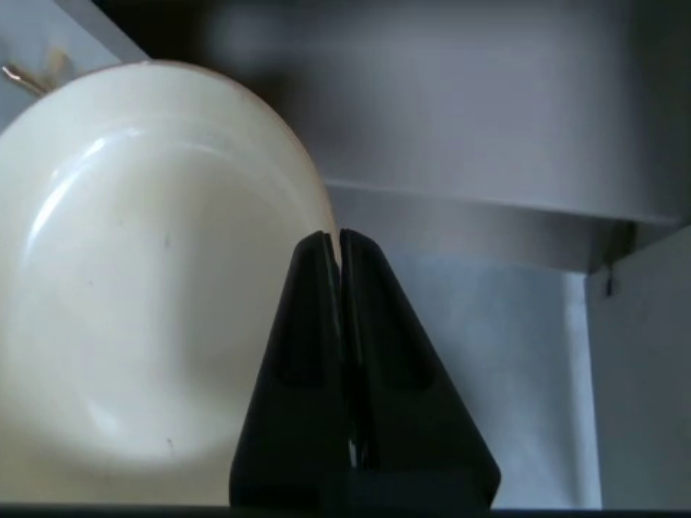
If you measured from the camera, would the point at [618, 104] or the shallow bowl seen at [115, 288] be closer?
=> shallow bowl seen at [115, 288]
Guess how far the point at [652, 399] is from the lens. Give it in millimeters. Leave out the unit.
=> 488
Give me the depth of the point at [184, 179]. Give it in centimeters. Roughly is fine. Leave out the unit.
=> 17
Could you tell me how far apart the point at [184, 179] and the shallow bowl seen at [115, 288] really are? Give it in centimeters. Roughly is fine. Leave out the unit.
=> 5
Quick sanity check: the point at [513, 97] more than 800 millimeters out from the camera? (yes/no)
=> No
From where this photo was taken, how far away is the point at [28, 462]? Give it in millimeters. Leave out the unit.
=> 150
